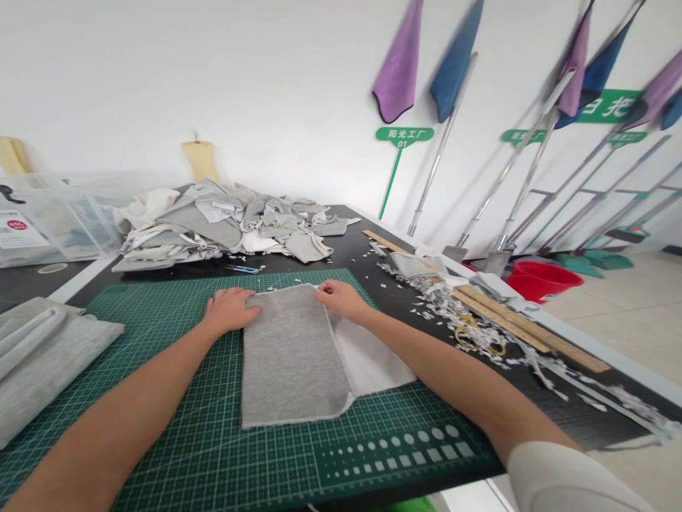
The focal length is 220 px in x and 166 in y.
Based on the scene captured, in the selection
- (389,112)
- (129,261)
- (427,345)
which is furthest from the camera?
(389,112)

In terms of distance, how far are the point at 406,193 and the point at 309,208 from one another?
0.780 metres

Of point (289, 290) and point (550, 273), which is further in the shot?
point (550, 273)

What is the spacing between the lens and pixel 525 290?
2001 millimetres

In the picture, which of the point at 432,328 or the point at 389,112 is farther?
the point at 389,112

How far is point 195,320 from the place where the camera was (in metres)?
0.388

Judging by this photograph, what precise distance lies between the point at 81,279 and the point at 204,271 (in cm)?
32.7

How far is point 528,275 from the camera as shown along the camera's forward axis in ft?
6.023

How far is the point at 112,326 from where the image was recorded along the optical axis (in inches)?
12.58

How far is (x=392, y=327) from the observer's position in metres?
0.361

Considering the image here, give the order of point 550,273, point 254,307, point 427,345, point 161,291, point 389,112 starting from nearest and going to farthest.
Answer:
point 427,345 < point 254,307 < point 161,291 < point 389,112 < point 550,273

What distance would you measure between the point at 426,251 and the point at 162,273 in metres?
0.813

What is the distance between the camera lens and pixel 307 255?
0.651 meters

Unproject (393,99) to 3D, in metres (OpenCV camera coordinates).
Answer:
(0.224, -0.912, 1.019)

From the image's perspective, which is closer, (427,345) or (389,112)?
(427,345)

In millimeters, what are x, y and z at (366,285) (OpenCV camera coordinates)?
(60, 98, 569)

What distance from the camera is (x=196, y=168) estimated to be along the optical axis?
2.942ft

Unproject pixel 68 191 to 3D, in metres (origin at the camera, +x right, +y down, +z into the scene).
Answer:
(-1.067, -0.343, 0.653)

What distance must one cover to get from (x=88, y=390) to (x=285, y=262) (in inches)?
19.33

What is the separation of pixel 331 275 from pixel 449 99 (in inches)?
47.51

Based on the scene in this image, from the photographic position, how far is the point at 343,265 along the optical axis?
2.148ft

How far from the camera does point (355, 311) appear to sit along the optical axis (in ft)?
1.265

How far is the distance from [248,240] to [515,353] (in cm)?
67.7
